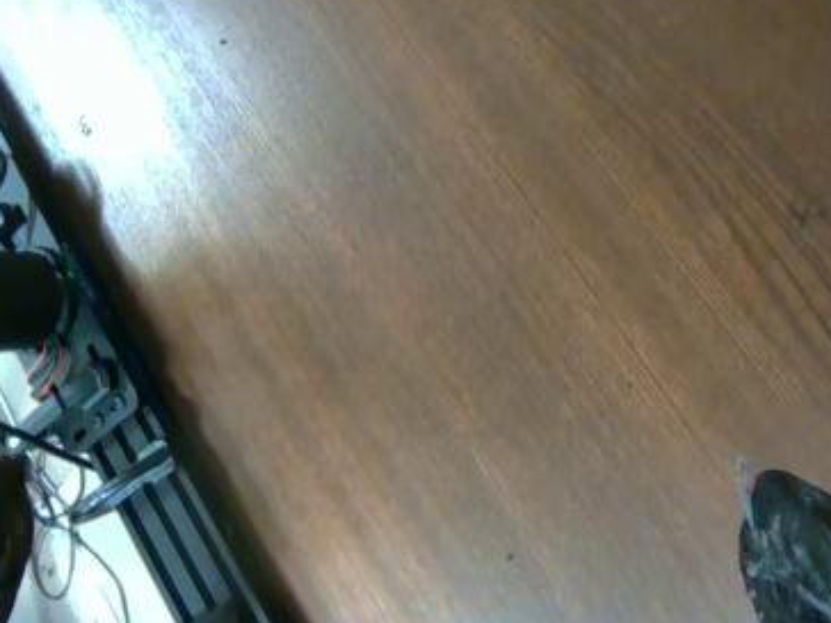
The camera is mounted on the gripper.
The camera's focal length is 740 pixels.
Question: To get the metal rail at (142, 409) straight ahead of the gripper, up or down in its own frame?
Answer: down

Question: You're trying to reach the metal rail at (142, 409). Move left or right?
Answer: left

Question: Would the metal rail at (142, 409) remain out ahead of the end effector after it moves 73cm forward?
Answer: no

